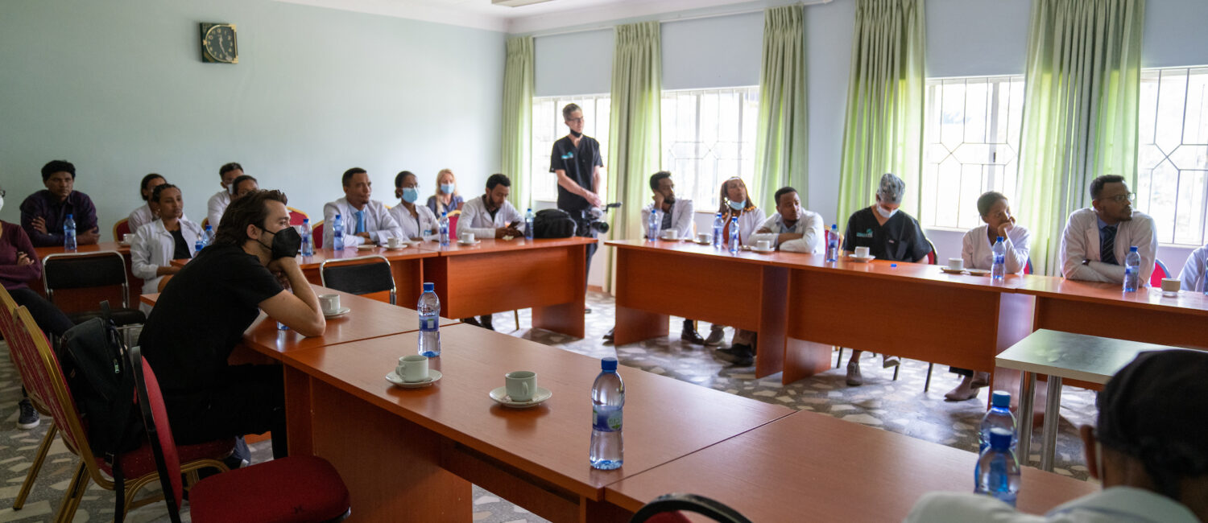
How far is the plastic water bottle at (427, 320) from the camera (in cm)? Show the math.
Opposite edges: (428, 282), (428, 357)
Real span ~ 23.6 cm
Span in pixels = 357 - 282 = 75 px
Focal length ~ 750 px
Distance = focal length * real span / span in pixels = 750 * 23.6 / 75 = 236.0 cm
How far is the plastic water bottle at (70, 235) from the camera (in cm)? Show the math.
Opposite edges: (68, 213), (70, 252)
Real span ~ 24.9 cm
Span in pixels = sqrt((70 - 68)**2 + (252 - 213)**2) = 39 px
Distance = focal length * real span / span in pixels = 750 * 24.9 / 39 = 478.8 cm
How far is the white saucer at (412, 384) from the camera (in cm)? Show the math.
Opposite edges: (384, 378), (442, 376)
Real span ~ 15.2 cm
Span in pixels = sqrt((442 - 384)**2 + (378 - 376)**2) = 58 px
Distance = focal length * real span / span in pixels = 750 * 15.2 / 58 = 196.6 cm
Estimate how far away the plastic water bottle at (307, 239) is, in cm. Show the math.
Opposite edges: (307, 218), (307, 256)
Real span ~ 23.5 cm
Span in pixels = 256 - 218 = 38 px
Distance = focal length * real span / span in pixels = 750 * 23.5 / 38 = 463.8 cm
